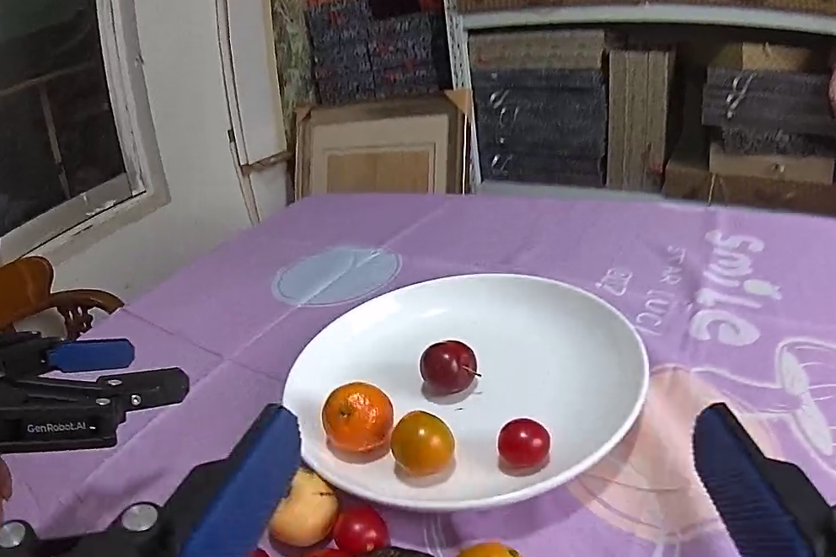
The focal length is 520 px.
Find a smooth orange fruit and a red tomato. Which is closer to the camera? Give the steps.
Smooth orange fruit: at (423, 442), depth ≈ 28.7 cm
Red tomato: at (357, 530), depth ≈ 24.7 cm
Comparison: 24.7 < 28.7
Closer to the camera: red tomato
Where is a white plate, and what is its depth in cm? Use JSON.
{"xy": [559, 359], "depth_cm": 39.9}
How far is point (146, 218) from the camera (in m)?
1.25
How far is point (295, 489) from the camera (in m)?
0.26
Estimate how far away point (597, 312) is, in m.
0.41
